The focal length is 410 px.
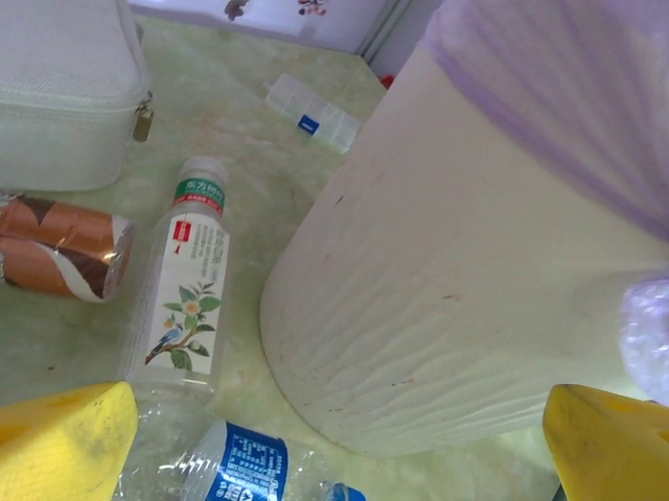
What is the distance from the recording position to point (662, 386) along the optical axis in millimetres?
130

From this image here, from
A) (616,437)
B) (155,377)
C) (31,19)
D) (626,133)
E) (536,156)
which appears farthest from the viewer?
(31,19)

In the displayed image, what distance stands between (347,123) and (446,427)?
434 millimetres

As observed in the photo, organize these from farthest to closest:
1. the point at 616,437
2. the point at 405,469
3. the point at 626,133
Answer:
1. the point at 405,469
2. the point at 626,133
3. the point at 616,437

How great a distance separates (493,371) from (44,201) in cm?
27.5

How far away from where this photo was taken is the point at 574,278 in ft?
0.493

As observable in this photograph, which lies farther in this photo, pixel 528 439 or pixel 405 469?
pixel 528 439

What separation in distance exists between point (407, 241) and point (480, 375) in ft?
0.248

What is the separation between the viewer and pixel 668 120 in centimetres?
11.7

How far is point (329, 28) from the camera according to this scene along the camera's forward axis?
0.730 metres

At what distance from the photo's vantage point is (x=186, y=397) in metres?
0.241

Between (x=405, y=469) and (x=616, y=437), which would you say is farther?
(x=405, y=469)

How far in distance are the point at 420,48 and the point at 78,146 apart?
241 millimetres

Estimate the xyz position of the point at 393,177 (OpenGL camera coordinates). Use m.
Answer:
(0.029, 0.035, -0.201)

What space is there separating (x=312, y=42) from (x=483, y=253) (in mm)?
681

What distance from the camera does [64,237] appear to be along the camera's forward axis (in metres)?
0.240

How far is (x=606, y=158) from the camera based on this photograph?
13.1cm

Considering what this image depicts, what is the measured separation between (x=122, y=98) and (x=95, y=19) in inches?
3.54

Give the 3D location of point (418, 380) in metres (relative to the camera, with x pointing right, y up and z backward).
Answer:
(0.046, -0.072, -0.226)

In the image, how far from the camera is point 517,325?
173 mm

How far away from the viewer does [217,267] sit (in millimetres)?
286

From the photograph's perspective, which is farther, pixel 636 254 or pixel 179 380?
pixel 179 380

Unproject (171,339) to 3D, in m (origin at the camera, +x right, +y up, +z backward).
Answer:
(-0.095, -0.052, -0.239)
